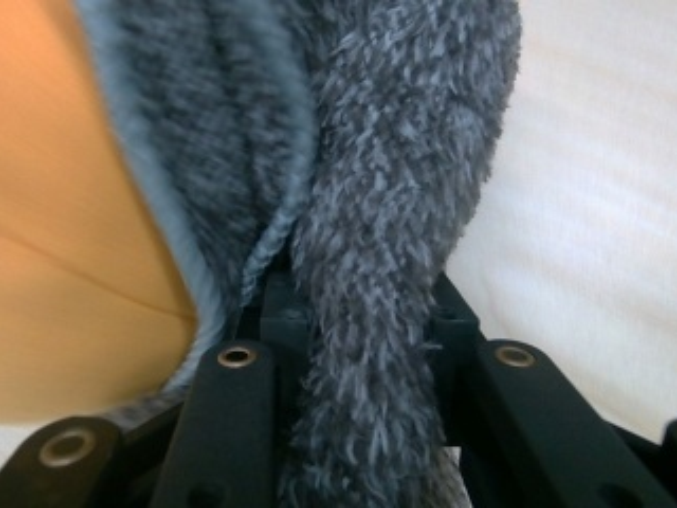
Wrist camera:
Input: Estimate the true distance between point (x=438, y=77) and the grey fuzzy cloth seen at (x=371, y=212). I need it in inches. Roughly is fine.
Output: 1 inch
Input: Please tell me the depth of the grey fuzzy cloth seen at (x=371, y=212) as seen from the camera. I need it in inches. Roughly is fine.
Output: 3 inches
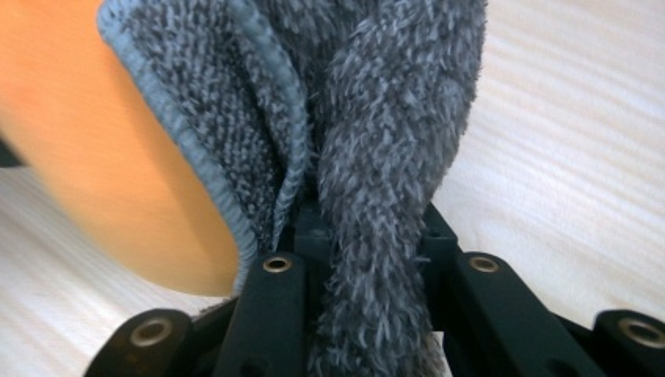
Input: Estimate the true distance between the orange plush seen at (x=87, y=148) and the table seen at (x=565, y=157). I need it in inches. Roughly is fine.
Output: 8 inches
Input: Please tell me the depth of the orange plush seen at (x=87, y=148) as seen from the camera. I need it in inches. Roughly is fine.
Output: 4 inches
